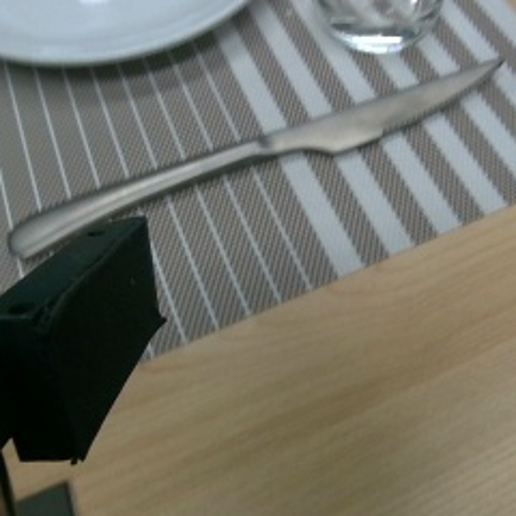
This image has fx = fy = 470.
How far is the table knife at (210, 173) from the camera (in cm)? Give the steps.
Real span ≈ 22.2 cm
Edge pixels: (10, 241), (485, 82)
Span in the image = sqrt((485 - 10)^2 + (241 - 82)^2) = 501 px
Distance from the camera = focal length * real span / span in the image = 470 * 22.2 / 501 = 20.8 cm
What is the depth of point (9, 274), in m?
0.18
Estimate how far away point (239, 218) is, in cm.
19.6
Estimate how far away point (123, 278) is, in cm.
8.6
